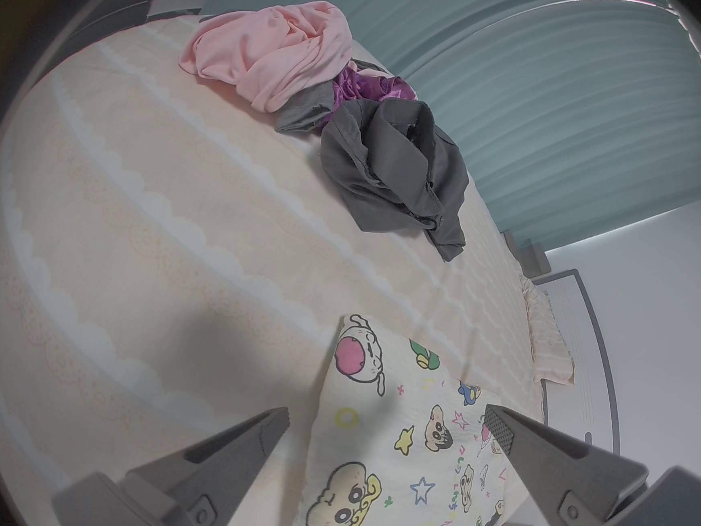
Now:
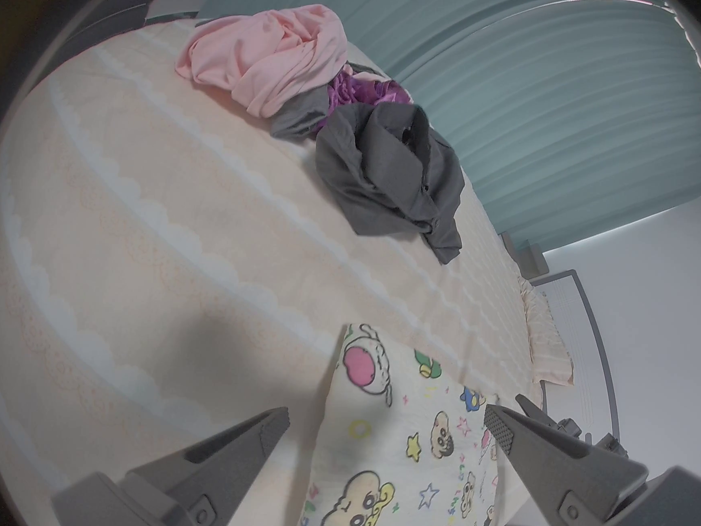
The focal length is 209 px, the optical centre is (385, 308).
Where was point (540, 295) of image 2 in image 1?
[541, 294]
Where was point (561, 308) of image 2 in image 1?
[562, 307]
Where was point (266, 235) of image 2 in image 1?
[271, 229]
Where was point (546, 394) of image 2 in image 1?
[546, 393]
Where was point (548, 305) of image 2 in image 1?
[550, 304]
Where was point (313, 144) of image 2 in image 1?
[317, 139]
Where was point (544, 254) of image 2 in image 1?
[546, 253]
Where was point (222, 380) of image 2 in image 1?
[226, 374]
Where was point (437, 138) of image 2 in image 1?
[441, 135]
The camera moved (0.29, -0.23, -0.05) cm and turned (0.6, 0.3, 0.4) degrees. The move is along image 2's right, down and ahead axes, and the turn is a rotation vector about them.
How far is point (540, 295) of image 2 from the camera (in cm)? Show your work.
In image 1: (541, 294)
Lens distortion: too large to triangulate
Depth by eye ≈ 125.2 cm
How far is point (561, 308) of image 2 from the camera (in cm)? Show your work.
In image 1: (562, 307)
Lens distortion: too large to triangulate
Depth by eye ≈ 125.2 cm
